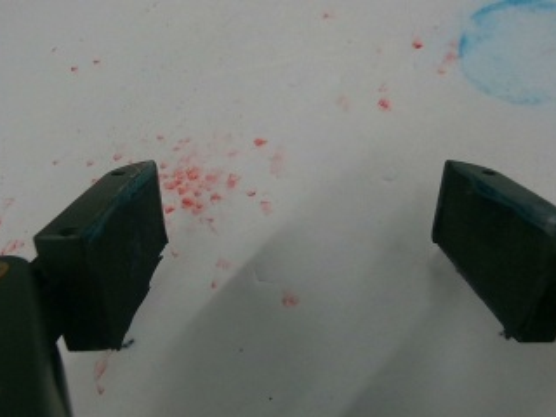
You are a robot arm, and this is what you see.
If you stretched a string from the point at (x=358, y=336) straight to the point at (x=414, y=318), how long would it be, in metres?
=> approx 0.016 metres
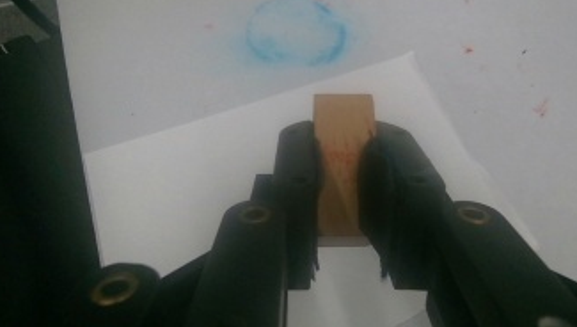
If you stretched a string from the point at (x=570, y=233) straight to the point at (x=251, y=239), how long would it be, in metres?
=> approx 0.142 metres
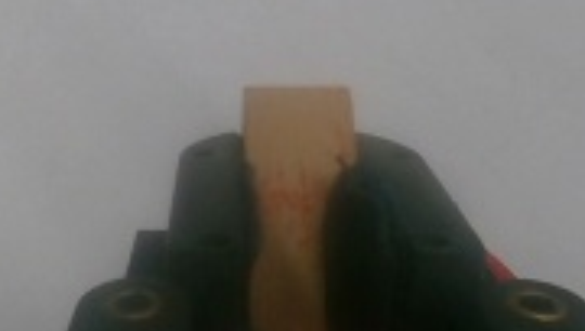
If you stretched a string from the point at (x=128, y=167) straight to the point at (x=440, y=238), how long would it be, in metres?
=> approx 0.126 metres
